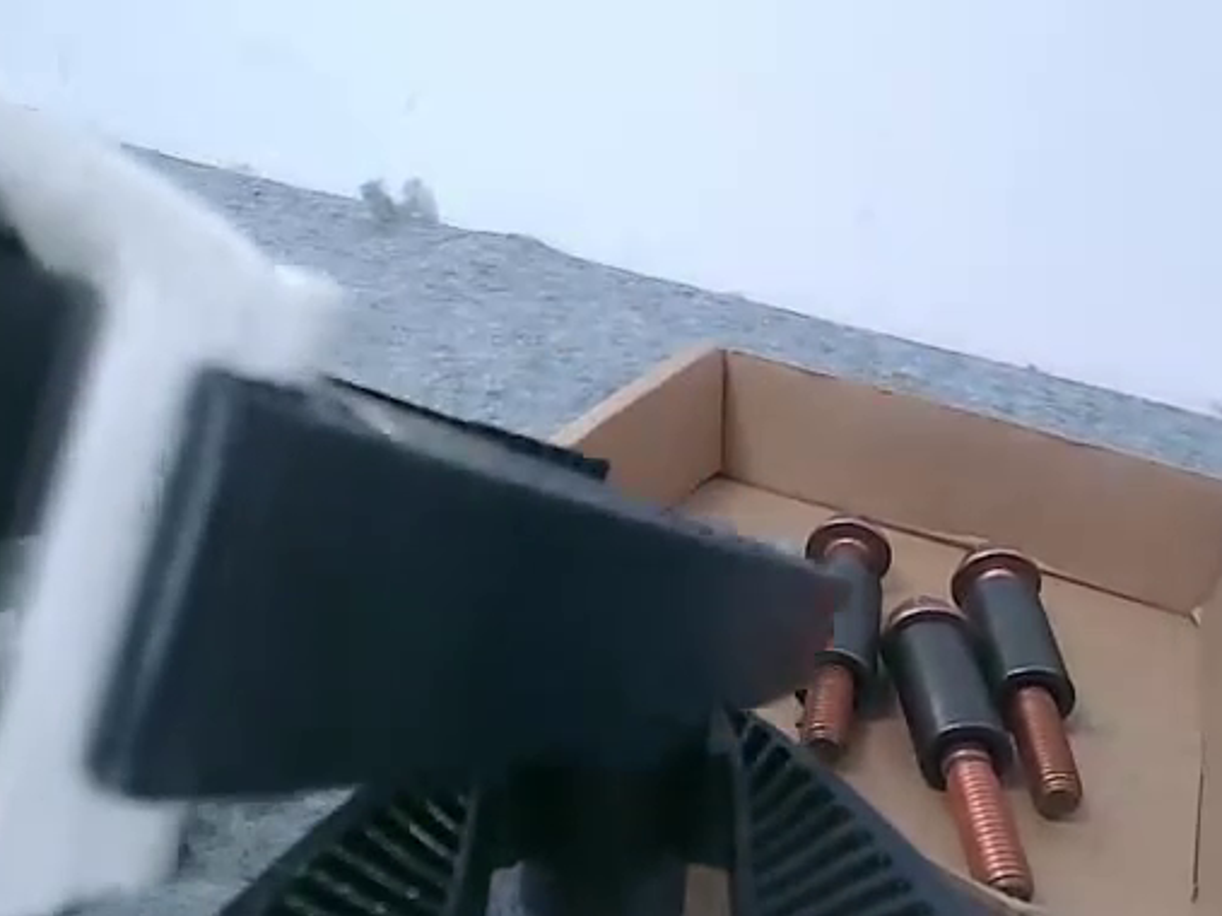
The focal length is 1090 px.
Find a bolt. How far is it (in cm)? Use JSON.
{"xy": [994, 586], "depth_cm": 25.8}
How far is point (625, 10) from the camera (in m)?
0.44
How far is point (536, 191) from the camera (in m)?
0.49
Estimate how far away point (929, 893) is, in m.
0.09
